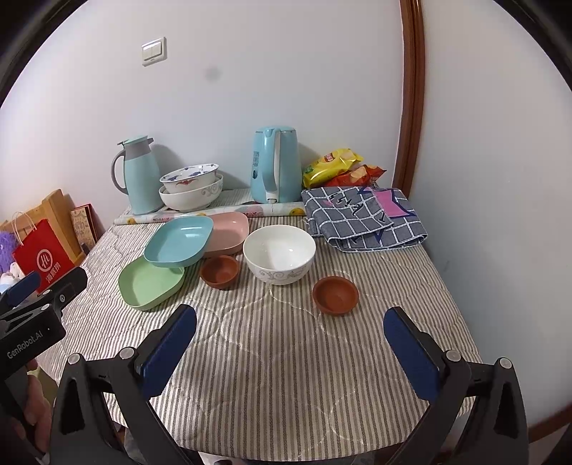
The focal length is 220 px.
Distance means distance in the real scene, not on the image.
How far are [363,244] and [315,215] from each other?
0.389 ft

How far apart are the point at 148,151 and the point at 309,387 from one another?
2.332 ft

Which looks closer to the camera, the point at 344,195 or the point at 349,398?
the point at 349,398

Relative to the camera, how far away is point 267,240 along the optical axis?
41.5cm

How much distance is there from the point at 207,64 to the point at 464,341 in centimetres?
90.7

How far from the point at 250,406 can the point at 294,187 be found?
50.2cm

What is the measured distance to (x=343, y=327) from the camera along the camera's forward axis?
12.25 inches

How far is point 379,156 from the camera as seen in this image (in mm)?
667

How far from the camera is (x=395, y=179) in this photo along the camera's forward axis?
27.70 inches

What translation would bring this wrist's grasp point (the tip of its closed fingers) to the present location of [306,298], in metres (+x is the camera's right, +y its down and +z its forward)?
(0.025, 0.054, 0.227)

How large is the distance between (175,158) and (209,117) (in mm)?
182

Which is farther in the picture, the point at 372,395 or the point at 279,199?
the point at 279,199

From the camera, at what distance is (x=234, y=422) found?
19.8 centimetres

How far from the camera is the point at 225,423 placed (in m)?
0.195

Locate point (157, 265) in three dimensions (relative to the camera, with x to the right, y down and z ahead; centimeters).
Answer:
(-24.6, 3.9, 35.2)

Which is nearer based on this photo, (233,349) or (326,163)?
(233,349)

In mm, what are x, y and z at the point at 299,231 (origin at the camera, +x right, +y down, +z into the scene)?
(16, -23, 407)

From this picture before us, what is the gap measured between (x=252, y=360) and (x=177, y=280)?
217 millimetres

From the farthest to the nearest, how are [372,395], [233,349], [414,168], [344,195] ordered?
1. [414,168]
2. [344,195]
3. [233,349]
4. [372,395]

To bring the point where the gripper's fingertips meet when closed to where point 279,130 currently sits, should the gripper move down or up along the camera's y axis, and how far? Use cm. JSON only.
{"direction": "up", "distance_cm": 30.6}

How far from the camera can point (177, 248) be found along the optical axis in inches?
16.21

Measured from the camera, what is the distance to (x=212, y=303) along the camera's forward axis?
34.7 centimetres

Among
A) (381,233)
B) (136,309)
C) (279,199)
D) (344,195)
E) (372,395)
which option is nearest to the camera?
(372,395)

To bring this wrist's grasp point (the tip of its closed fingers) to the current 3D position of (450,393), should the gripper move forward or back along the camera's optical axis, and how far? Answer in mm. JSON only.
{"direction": "back", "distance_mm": 85}

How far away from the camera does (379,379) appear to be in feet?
0.790

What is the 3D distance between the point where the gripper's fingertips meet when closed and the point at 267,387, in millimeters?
188

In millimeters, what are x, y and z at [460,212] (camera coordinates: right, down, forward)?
(431, -79, 432)
